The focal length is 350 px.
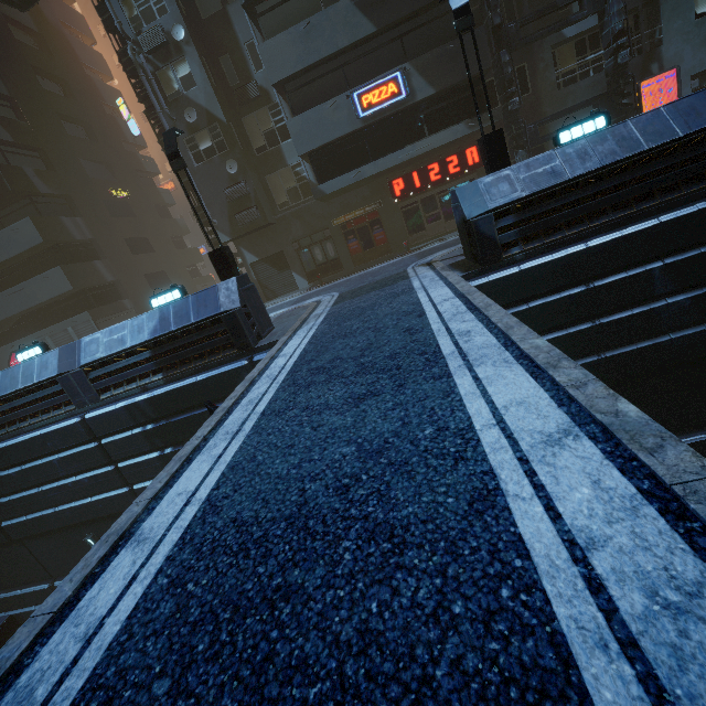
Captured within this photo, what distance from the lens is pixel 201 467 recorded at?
4.32 metres

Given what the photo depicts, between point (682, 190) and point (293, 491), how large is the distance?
1039 cm

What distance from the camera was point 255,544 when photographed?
8.99ft

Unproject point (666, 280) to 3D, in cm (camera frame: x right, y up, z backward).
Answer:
(722, 166, -812)

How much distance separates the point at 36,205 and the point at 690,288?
1249 inches

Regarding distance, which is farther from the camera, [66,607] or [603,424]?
[66,607]

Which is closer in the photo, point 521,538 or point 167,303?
point 521,538

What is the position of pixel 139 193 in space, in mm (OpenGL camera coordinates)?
(-18811, 14048, -31109)

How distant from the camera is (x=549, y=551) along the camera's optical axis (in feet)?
6.17

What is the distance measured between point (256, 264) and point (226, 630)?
2132 centimetres

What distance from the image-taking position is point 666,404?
937cm

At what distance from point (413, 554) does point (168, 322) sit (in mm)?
10242

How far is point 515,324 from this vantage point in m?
4.74

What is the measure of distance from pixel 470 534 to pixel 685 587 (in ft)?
3.14

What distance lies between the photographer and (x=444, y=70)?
49.0 feet

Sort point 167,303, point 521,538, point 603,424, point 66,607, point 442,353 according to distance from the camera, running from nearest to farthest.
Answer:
1. point 521,538
2. point 603,424
3. point 66,607
4. point 442,353
5. point 167,303

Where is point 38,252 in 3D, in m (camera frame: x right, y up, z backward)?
(-20.27, 6.50, -22.72)

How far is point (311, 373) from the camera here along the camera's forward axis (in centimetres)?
609

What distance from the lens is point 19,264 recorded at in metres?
23.2

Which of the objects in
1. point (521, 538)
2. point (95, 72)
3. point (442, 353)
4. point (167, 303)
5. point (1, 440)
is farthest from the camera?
point (95, 72)

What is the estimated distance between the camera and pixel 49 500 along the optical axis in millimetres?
12320

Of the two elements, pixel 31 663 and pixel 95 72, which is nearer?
pixel 31 663

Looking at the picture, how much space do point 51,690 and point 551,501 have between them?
131 inches
